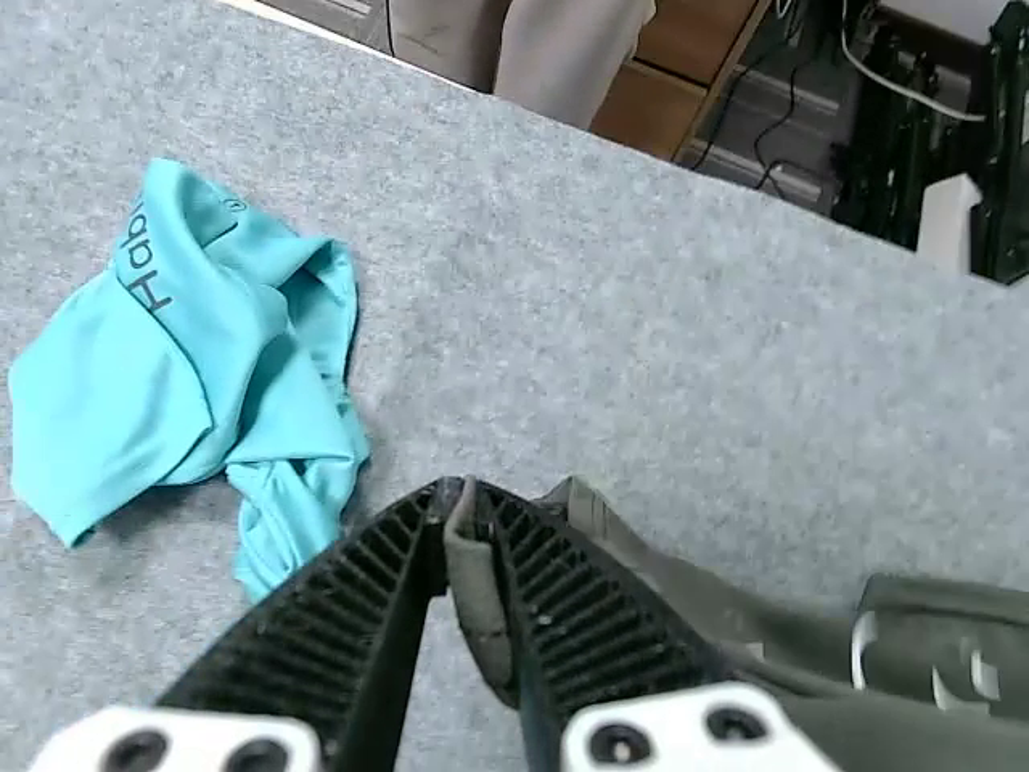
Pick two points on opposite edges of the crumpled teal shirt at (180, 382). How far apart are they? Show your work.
Physical size ~ 17.2 cm
Edge pixels: (51, 318), (360, 471)
Apparent size = sqrt((360 - 51)**2 + (471 - 318)**2) = 345 px
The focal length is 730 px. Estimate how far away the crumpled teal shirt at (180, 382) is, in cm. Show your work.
Depth = focal length * physical size / apparent size = 730 * 17.2 / 345 = 36.4 cm
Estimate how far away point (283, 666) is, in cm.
8.6
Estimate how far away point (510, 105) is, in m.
0.469
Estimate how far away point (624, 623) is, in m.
0.093
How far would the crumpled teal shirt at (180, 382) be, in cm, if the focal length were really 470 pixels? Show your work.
Depth = focal length * physical size / apparent size = 470 * 17.2 / 345 = 23.4 cm
